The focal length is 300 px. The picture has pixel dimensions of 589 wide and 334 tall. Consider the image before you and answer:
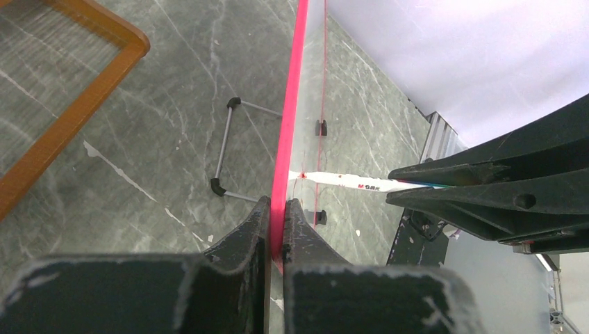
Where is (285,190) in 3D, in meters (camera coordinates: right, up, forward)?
(-0.003, -0.009, 0.129)

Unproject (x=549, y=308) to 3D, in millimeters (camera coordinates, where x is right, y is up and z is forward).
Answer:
(640, -349, 743)

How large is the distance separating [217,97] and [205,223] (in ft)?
0.621

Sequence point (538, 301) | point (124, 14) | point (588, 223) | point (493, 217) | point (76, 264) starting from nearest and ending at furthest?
1. point (76, 264)
2. point (588, 223)
3. point (493, 217)
4. point (124, 14)
5. point (538, 301)

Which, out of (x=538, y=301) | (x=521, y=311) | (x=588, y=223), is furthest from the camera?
(x=538, y=301)

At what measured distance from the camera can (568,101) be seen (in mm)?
651

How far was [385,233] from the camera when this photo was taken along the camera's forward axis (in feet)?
1.730

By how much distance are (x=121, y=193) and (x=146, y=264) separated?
340 millimetres

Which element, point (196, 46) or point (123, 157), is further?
point (196, 46)

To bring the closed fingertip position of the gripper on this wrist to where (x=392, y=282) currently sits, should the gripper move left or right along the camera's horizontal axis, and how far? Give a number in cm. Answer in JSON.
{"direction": "right", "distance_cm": 1.7}

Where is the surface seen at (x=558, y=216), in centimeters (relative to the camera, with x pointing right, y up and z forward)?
(14.3, -2.5, 16.0)

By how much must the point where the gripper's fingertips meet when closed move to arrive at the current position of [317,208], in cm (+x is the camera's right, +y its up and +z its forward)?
(4.4, -4.3, 31.7)

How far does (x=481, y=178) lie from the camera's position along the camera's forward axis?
0.190m

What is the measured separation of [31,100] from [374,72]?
2.111ft

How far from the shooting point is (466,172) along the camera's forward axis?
0.188m

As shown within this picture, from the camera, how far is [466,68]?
704 mm

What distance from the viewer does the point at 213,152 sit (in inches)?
15.95

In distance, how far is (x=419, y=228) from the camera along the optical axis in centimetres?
57.0

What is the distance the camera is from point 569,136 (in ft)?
0.491

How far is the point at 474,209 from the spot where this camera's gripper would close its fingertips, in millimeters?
128

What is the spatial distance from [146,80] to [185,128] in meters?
0.081

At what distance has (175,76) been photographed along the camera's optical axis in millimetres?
417

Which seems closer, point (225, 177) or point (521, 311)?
point (225, 177)

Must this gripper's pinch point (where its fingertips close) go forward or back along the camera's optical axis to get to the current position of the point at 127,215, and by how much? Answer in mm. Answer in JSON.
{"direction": "forward", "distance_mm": 173}

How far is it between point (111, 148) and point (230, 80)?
0.206 m

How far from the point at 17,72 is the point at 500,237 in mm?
474

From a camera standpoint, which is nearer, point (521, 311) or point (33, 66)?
point (33, 66)
